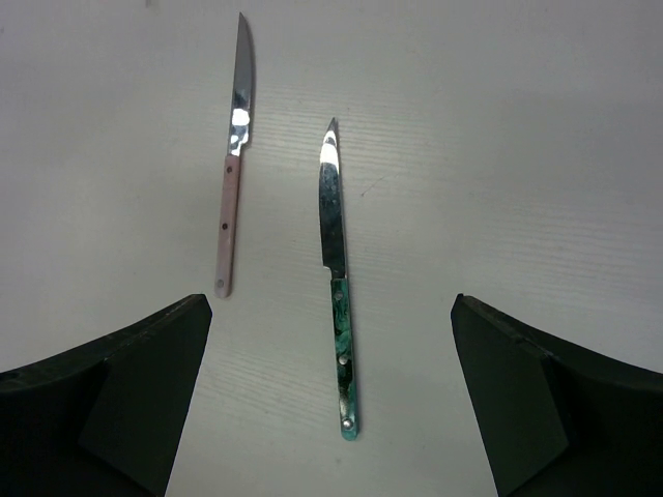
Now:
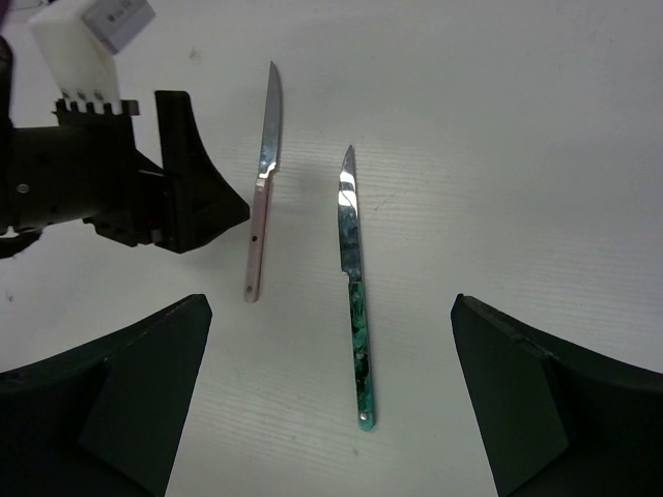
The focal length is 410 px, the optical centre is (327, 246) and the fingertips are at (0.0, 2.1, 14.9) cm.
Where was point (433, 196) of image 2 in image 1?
[428, 181]
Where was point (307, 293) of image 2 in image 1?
[284, 289]
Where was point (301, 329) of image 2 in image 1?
[279, 329]
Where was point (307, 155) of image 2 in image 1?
[283, 129]
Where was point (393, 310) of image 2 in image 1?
[378, 309]
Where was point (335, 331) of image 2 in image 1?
[315, 331]
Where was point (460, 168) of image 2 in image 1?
[459, 148]
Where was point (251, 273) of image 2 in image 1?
[222, 265]
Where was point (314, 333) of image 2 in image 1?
[292, 334]
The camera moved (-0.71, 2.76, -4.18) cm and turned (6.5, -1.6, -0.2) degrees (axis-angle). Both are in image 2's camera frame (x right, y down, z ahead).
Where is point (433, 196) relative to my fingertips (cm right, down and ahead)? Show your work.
In image 1: (428, 181)
Lens distortion: small
With the camera's turn undone = (428, 181) rotated by (-6.5, 1.6, 0.2) degrees = (439, 228)
Disparity in y = 228 - 196 = 32 px
Pixels from centre = 228 - 246 = -18 px
Depth = (focal length * move down - pixels from centre * move ahead) / disparity = (410 * 2.76 - (-18) * (-4.18)) / 32 = (1131.6 - 75.24) / 32 = 1056.36 / 32 = 33.0 cm
Right of the camera = (x - centre x) * depth / focal length = (433 - 327) * 33.0 / 410 = 8.5 cm
Down from the camera = (y - centre y) * depth / focal length = (196 - 246) * 33.0 / 410 = -4.0 cm
From the fingertips = (right, down, depth) - fingertips = (8.5, -4.0, 33.0) - (0.0, 2.1, 14.9) = (8.5, -6.1, 18.1) cm
Between the fingers? no
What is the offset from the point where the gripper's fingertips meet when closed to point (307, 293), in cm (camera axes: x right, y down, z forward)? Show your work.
In image 1: (284, 289)
Lens distortion: small
With the camera's turn undone = (284, 289) rotated by (-6.5, 1.6, 0.2) degrees = (295, 336)
Disparity in y = 336 - 293 = 43 px
Pixels from centre = 336 - 246 = 90 px
Depth = (focal length * move down - pixels from centre * move ahead) / disparity = (410 * 2.76 - 90 * (-4.18)) / 43 = (1131.6 - (-376.2)) / 43 = 1507.8 / 43 = 35.1 cm
Right of the camera = (x - centre x) * depth / focal length = (307 - 327) * 35.1 / 410 = -1.7 cm
Down from the camera = (y - centre y) * depth / focal length = (293 - 246) * 35.1 / 410 = 4.0 cm
From the fingertips = (right, down, depth) - fingertips = (-1.7, 4.0, 35.1) - (0.0, 2.1, 14.9) = (-1.7, 1.9, 20.2) cm
Between the fingers? no
